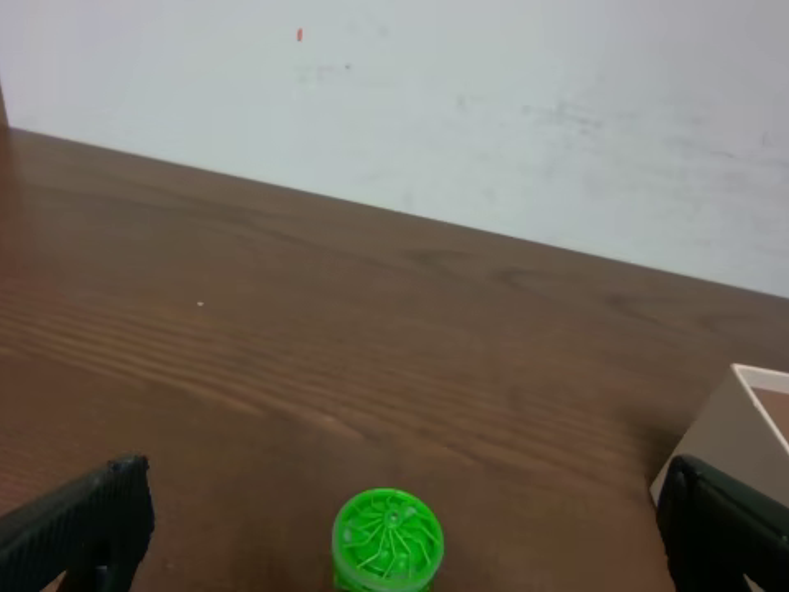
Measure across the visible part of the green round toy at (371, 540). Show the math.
Physical size ≈ 5.0 cm
Edge pixels: (332, 540), (442, 540)
Apparent size = 442 − 332 = 110 px
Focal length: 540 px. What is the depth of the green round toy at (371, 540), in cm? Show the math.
Depth = focal length × physical size / apparent size = 540 × 5.0 / 110 = 24.5 cm
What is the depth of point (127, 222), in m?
0.492
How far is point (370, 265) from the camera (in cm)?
50.3
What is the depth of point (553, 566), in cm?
27.3
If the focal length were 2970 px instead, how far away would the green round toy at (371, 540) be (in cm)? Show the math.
Depth = focal length × physical size / apparent size = 2970 × 5.0 / 110 = 135.0 cm
